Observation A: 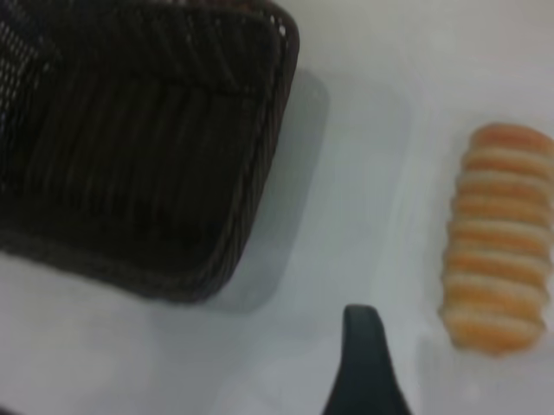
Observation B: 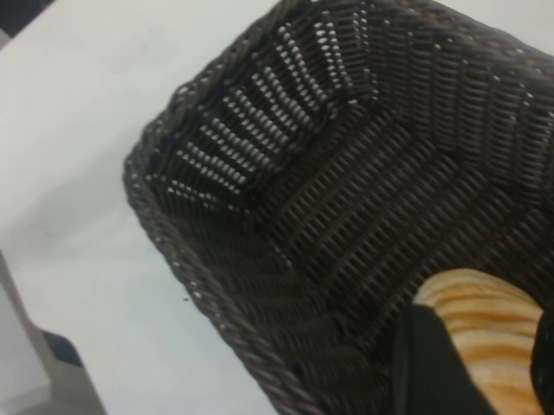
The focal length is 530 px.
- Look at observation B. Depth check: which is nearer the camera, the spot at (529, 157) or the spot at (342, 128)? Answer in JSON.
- {"answer": "spot at (529, 157)"}
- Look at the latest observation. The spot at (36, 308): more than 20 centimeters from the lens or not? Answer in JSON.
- {"answer": true}
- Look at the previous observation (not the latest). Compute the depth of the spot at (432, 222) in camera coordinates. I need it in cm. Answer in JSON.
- {"answer_cm": 37.3}
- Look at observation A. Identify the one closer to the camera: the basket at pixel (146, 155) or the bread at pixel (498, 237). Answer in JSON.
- {"answer": "bread"}
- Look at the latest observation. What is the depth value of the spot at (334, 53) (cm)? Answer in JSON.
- {"answer_cm": 37.4}
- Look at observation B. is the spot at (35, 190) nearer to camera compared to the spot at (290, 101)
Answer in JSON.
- {"answer": false}
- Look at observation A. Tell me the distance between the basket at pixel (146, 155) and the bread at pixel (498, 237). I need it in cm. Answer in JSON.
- {"answer_cm": 27.8}
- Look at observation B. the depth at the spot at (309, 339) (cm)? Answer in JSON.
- {"answer_cm": 27.0}
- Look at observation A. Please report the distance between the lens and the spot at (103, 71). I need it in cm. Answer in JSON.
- {"answer_cm": 47.5}
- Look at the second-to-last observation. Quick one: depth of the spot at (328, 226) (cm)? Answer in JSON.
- {"answer_cm": 39.2}
